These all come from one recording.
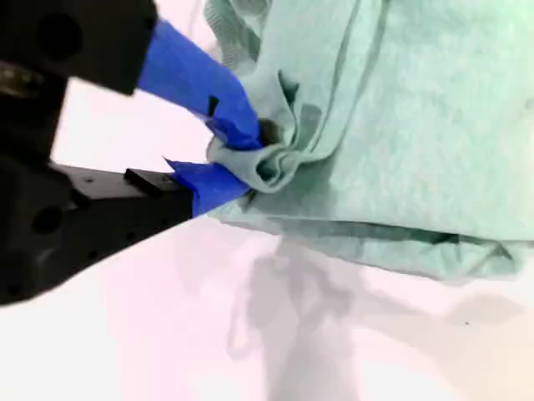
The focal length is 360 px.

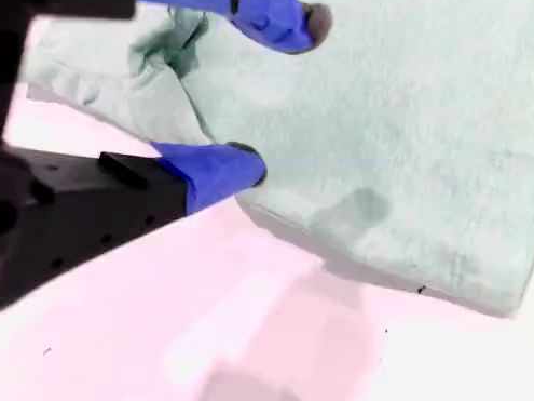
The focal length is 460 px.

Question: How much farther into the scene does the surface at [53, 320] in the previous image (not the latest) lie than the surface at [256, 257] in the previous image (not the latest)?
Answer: Approximately 5.4 inches.

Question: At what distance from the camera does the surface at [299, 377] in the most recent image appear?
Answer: It's 6.3 inches away.

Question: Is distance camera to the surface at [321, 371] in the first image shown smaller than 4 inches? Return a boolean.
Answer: False

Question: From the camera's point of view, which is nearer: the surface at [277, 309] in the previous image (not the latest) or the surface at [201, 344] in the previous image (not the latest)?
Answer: The nearer one is the surface at [277, 309] in the previous image (not the latest).

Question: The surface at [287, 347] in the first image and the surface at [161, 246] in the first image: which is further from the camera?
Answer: The surface at [161, 246] in the first image, it's more distant.

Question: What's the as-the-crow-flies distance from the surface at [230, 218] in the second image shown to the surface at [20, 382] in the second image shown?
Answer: Approximately 5.4 inches.

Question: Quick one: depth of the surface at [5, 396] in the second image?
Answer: It's roughly 9.5 inches from the lens.

